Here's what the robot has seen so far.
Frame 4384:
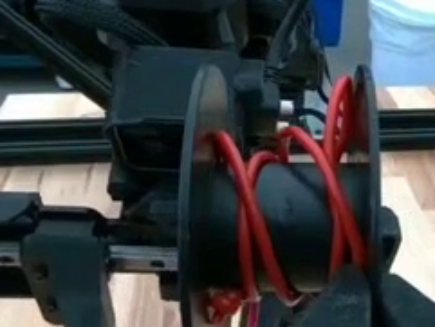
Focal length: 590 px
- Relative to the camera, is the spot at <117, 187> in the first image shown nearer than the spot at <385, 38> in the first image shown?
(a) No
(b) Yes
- (b) Yes
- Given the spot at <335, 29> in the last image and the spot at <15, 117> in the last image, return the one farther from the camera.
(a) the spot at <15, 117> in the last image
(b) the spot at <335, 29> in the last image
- (b) the spot at <335, 29> in the last image
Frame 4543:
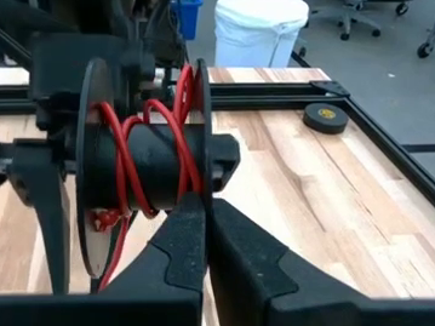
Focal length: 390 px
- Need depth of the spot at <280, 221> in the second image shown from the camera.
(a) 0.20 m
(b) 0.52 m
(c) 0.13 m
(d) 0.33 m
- (b) 0.52 m
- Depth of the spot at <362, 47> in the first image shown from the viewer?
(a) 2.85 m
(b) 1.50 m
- (a) 2.85 m
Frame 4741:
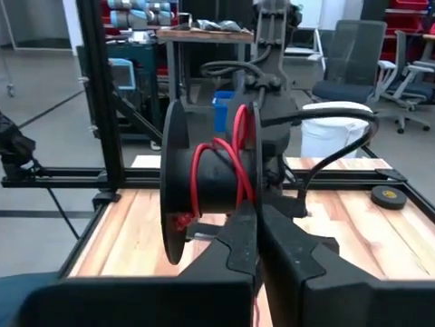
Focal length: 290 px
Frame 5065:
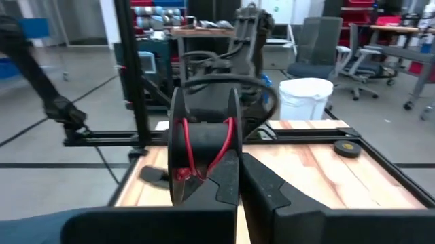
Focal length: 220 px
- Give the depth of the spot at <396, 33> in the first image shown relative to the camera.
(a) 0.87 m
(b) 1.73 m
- (b) 1.73 m
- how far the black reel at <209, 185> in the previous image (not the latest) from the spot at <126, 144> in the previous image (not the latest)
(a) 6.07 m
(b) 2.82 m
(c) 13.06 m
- (b) 2.82 m
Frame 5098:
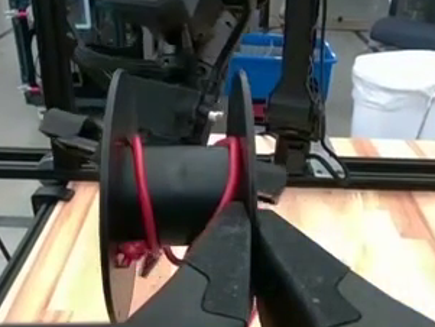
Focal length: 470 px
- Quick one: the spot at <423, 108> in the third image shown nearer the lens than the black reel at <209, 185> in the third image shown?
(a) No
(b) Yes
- (a) No
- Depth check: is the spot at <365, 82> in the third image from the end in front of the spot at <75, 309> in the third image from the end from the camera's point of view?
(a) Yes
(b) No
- (b) No
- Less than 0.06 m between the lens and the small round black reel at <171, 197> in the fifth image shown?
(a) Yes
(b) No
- (b) No
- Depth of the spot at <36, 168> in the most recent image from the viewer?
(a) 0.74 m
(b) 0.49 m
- (a) 0.74 m
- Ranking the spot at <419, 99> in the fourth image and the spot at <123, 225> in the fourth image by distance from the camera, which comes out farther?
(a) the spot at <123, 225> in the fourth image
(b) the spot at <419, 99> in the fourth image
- (b) the spot at <419, 99> in the fourth image
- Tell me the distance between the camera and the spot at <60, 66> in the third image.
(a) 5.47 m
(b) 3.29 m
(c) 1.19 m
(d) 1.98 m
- (a) 5.47 m
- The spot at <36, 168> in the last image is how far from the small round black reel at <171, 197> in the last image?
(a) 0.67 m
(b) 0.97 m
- (a) 0.67 m
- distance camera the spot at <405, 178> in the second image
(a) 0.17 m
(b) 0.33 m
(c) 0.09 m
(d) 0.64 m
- (d) 0.64 m
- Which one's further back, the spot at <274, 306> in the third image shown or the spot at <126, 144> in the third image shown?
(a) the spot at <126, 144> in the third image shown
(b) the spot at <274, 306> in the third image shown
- (a) the spot at <126, 144> in the third image shown
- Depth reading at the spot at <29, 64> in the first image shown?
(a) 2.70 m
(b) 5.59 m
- (a) 2.70 m
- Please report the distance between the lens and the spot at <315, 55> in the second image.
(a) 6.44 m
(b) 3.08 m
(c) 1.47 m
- (b) 3.08 m
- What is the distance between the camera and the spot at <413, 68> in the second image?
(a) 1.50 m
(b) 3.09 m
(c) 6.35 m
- (b) 3.09 m
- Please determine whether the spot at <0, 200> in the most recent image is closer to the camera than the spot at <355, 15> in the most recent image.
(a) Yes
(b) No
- (a) Yes
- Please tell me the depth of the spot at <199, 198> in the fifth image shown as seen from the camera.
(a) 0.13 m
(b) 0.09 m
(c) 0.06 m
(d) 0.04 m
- (a) 0.13 m
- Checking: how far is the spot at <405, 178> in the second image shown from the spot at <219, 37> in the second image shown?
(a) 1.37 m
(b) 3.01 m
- (a) 1.37 m
